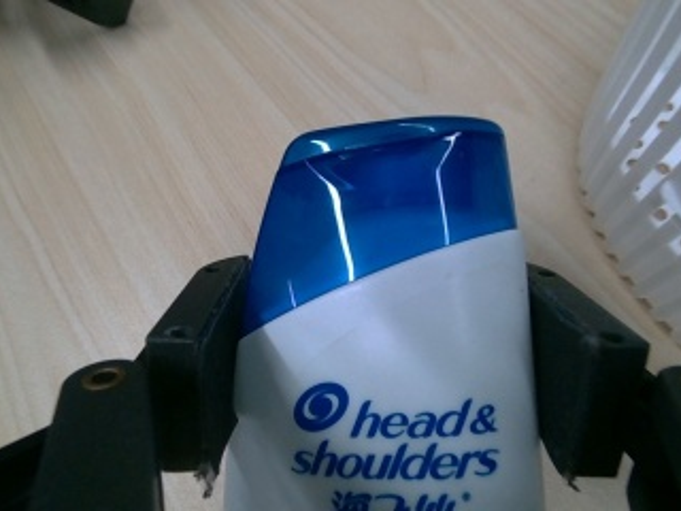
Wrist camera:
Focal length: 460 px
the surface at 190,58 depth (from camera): 0.196 m.
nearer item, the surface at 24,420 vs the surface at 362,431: The surface at 362,431.
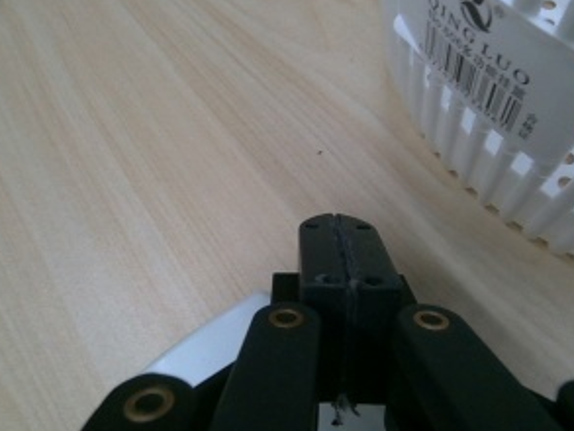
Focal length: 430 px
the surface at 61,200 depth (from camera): 0.161 m.
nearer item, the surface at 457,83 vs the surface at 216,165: The surface at 457,83.
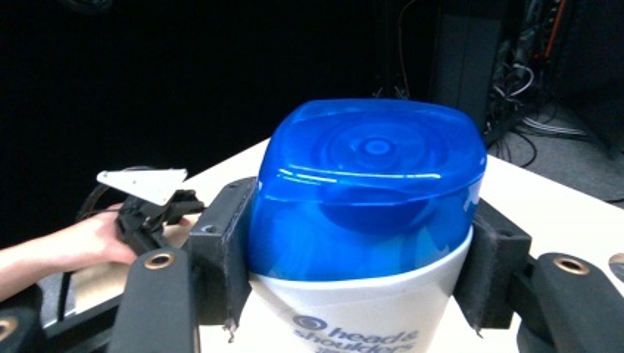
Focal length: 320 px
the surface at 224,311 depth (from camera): 0.073 m.
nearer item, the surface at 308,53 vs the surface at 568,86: The surface at 308,53.
